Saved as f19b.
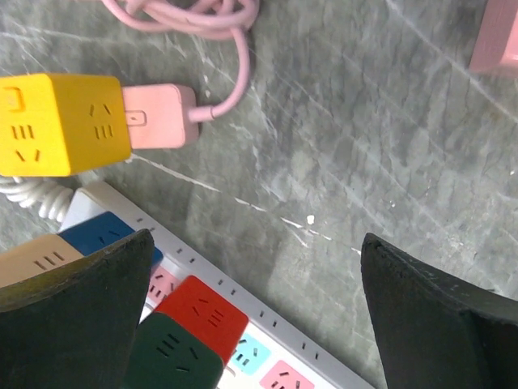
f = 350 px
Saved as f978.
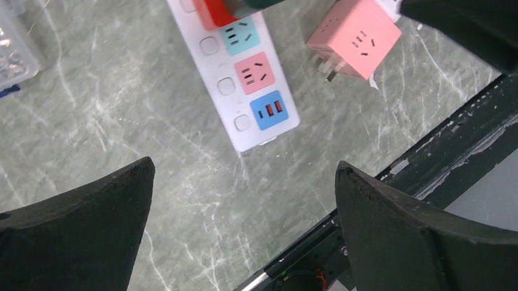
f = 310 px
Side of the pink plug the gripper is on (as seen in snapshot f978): left
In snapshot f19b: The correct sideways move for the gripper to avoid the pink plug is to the right.
